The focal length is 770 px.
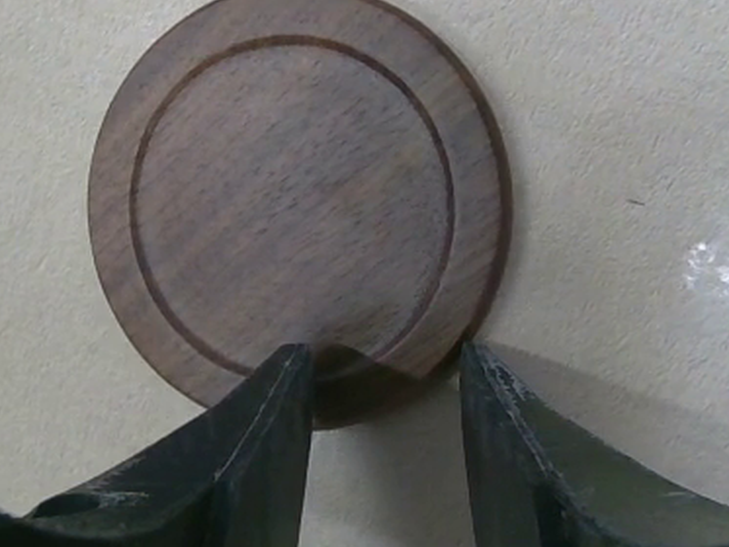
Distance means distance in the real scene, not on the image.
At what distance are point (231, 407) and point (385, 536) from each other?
66 millimetres

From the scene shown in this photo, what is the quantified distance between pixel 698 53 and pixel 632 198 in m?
0.029

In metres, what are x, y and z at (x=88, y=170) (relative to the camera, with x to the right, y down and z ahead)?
(-0.059, -0.022, 0.167)

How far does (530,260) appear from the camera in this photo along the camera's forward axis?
0.484ft

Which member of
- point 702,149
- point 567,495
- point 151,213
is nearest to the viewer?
point 567,495

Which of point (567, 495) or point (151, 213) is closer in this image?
point (567, 495)

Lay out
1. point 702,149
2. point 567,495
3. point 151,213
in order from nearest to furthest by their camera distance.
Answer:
point 567,495 → point 702,149 → point 151,213

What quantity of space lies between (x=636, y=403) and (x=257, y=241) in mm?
81

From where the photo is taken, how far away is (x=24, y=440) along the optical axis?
0.184m

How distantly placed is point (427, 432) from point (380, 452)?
0.011m

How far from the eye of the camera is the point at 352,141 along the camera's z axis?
0.151 meters

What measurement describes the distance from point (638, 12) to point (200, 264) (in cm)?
9.9

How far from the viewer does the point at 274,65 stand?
0.155 metres

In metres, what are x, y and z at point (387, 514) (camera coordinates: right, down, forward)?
(0.005, 0.050, 0.159)

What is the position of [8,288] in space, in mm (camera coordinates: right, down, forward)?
(-83, 3, 182)

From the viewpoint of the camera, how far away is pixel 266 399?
0.113 meters

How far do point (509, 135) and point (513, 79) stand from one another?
11 mm

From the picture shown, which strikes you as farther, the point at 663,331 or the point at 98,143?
the point at 98,143

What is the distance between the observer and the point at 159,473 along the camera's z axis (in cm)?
8.6

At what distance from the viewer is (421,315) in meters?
0.149

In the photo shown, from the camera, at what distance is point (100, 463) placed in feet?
0.584

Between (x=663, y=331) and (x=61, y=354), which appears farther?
(x=61, y=354)

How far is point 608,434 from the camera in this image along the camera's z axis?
0.145 m
